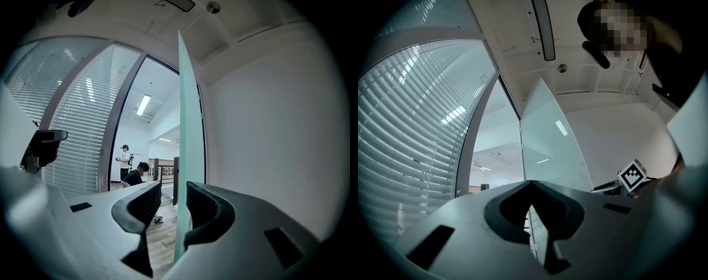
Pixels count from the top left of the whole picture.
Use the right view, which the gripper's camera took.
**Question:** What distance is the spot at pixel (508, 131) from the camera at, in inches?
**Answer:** 86.1 inches

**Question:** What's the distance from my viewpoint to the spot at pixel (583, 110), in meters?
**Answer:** 1.722 meters

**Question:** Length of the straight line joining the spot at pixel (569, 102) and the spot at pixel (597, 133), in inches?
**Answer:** 50.1 inches

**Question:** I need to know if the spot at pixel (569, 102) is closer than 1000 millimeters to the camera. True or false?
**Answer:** False

